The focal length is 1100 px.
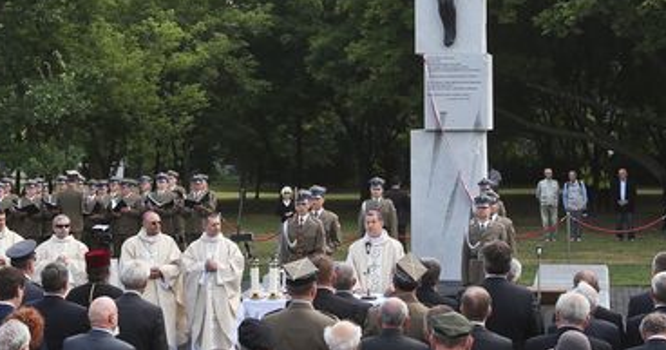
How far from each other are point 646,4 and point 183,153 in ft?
83.8

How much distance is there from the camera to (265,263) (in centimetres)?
1908

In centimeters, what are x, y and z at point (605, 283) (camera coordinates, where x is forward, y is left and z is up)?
(1378, -347, -139)

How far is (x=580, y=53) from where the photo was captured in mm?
32964

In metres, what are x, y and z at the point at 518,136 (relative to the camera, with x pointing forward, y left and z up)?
(39.52, -6.76, 1.38)

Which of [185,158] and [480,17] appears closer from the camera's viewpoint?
[480,17]

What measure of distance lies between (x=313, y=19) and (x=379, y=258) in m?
27.3

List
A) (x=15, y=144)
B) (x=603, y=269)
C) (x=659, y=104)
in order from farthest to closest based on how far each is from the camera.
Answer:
1. (x=659, y=104)
2. (x=15, y=144)
3. (x=603, y=269)

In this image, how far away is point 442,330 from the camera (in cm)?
550

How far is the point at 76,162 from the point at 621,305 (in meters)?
17.0

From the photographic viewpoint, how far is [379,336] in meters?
6.67

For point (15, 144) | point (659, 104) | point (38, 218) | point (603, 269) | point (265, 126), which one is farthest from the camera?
point (265, 126)

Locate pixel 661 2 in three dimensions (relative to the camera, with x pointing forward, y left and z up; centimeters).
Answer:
(2410, -739, 387)

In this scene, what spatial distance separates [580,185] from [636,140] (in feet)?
47.8

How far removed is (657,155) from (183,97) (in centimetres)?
1728

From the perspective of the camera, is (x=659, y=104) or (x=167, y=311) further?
(x=659, y=104)

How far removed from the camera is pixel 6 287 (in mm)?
7445

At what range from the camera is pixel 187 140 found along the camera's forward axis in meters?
41.4

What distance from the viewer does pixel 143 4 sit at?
108 ft

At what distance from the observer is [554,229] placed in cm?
2499

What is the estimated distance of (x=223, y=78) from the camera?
37502mm

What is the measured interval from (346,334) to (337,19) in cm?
3306

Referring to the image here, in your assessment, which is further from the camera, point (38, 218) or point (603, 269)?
point (38, 218)
